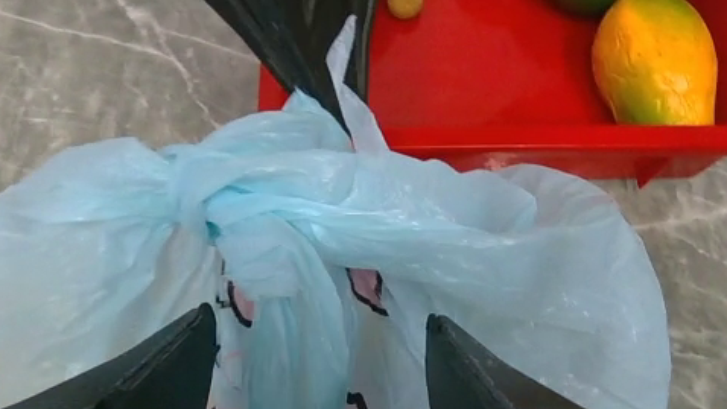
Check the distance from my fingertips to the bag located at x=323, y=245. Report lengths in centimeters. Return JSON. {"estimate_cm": 2.1}
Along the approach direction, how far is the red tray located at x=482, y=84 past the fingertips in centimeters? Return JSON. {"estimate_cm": 27.2}
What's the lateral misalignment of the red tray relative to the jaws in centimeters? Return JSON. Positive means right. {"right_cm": 9.9}
